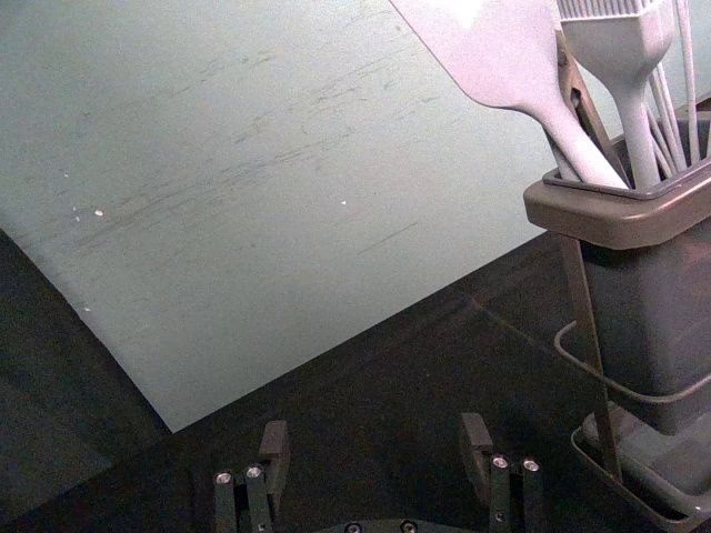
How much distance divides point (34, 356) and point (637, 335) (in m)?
0.644

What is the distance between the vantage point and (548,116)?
16.0 centimetres

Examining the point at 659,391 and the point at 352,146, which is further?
the point at 352,146

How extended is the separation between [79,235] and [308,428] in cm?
44.8

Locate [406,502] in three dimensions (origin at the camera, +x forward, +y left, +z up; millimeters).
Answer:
(264, -30, -147)

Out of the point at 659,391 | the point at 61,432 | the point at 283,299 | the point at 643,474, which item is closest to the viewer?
the point at 659,391

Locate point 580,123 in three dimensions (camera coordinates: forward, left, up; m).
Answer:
(0.172, -0.088, 0.054)

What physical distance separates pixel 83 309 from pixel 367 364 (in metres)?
0.461

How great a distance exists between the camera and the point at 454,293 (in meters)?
0.434

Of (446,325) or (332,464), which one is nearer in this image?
(332,464)

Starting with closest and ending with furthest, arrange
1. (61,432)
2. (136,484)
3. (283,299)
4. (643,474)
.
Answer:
(643,474), (136,484), (61,432), (283,299)

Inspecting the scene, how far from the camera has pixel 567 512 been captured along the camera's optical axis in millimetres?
223

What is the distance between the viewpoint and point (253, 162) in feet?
2.093

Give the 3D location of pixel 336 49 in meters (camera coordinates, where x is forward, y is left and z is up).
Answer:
(0.629, 0.031, 0.304)

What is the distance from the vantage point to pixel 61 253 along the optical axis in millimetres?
591

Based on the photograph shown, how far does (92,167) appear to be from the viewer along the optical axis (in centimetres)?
57.3

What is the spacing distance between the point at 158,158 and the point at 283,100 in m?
0.192

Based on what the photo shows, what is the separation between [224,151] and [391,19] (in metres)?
0.313

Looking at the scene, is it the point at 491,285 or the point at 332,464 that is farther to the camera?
the point at 491,285

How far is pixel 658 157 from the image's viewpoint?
164mm

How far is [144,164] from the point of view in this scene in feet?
1.943

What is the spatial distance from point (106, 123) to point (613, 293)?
0.611 metres

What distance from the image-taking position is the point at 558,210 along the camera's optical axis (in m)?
0.165
